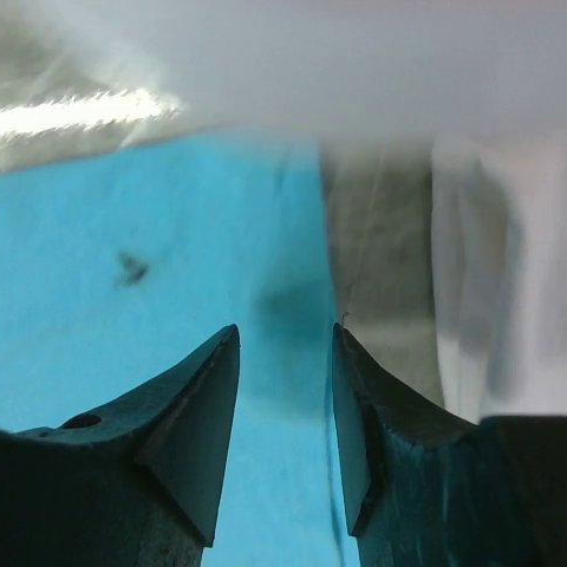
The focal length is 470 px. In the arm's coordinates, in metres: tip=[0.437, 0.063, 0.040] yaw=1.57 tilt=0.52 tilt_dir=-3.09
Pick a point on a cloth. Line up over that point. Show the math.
Cloth: pixel (552, 229)
Going straight down, the gripper lands at: (287, 315)
Offset right in the image ≈ 0.075 m
Offset up in the image ≈ 0.038 m
Image right, in the arm's axes = (cos(yaw), sin(yaw)) = (cos(1.57), sin(1.57)) = (0.001, 1.000)
Image up, in the arm's axes = (-sin(yaw), cos(yaw)) = (-1.000, 0.001)
Move = offset right × image right + offset up × image up = 0.075 × (0.001, 1.000) + 0.038 × (-1.000, 0.001) = (-0.038, 0.075) m
Target = tip + move = (0.437, 0.063) + (-0.038, 0.075) = (0.399, 0.138) m
Distance to move = √((-0.038)² + 0.075²) = 0.084 m
Lined up before moving (within 0.02 m)? 0.084 ≥ 0.02, so no
